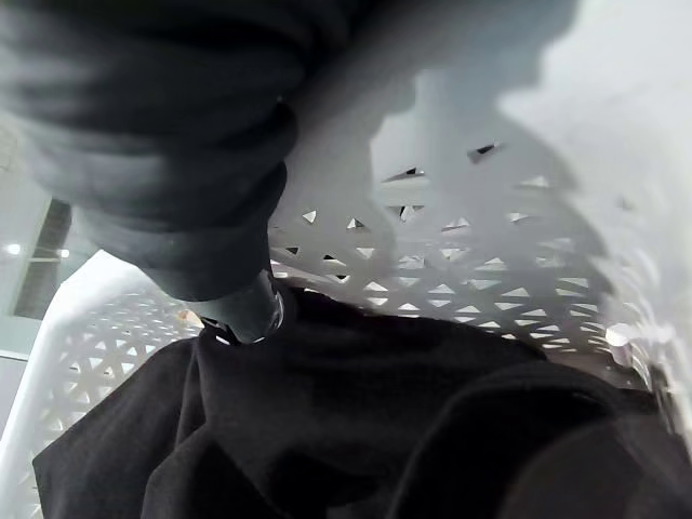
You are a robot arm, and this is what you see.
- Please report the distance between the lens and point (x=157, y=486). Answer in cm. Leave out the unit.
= 10.7
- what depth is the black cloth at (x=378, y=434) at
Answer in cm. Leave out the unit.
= 10.7
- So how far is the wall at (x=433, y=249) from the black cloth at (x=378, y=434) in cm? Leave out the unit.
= 6.3
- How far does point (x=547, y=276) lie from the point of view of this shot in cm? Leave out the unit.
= 9.9
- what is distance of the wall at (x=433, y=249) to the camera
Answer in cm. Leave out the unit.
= 9.5
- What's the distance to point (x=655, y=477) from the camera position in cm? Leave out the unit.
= 9.1
